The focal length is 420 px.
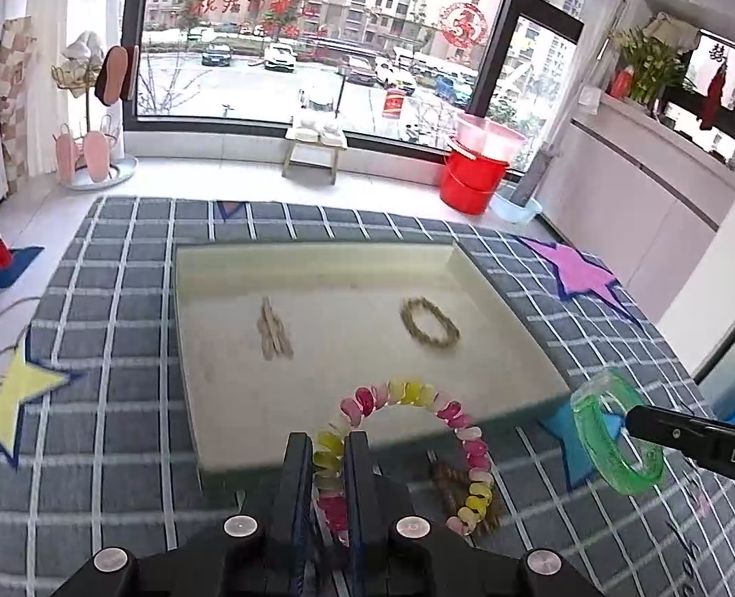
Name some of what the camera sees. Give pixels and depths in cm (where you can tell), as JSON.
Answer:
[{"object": "pink-and-yellow beaded bracelet", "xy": [417, 399]}, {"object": "shallow cream tray", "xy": [516, 335], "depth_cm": 37.7}, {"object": "small stool", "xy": [315, 144], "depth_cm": 182.0}, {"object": "grey checked cloth", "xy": [106, 348], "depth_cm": 26.3}, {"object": "red bucket", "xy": [472, 181], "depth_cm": 196.4}]

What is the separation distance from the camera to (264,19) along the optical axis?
5.258 ft

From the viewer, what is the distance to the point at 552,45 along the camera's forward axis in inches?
72.42

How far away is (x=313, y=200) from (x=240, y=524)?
175.1cm

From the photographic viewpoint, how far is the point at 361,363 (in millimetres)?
315

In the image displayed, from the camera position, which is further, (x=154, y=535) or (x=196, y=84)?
(x=196, y=84)

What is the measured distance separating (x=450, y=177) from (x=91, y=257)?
1.91m

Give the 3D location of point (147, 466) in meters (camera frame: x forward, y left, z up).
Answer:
(0.208, 0.128, -0.097)

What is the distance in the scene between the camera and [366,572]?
65mm

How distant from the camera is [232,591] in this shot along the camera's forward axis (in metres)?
0.06

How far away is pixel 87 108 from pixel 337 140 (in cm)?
111.8

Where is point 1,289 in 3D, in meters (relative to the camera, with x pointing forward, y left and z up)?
(0.910, 1.088, 0.059)

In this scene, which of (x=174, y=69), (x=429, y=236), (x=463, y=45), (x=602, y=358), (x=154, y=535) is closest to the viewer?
(x=154, y=535)

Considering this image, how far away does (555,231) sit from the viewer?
211.7cm

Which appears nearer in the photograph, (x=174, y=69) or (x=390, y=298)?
(x=390, y=298)

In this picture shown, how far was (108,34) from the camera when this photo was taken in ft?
4.26

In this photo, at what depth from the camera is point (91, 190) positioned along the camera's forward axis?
1.43 metres

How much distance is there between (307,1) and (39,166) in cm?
142.0
